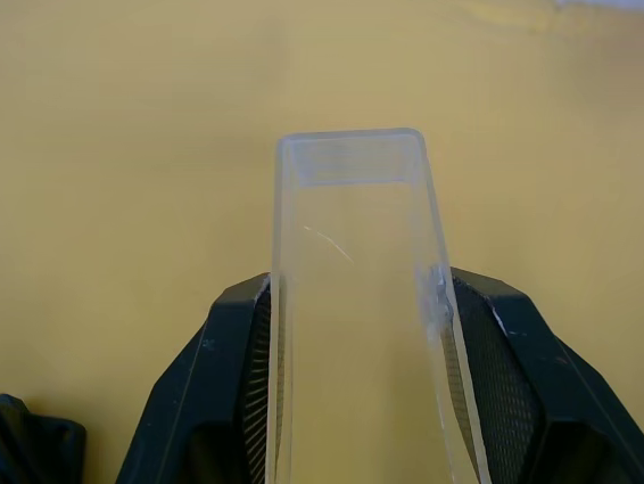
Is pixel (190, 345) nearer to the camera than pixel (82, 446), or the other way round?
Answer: Pixel (190, 345)
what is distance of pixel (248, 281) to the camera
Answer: 8.7 centimeters
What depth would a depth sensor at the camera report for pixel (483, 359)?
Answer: 7.4 centimeters
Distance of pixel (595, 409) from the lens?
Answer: 5.9 centimeters
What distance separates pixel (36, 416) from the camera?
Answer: 11.4 centimeters
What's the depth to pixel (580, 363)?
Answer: 6.3 centimeters
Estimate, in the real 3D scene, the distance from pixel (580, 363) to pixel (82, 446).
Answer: 11.9 centimeters
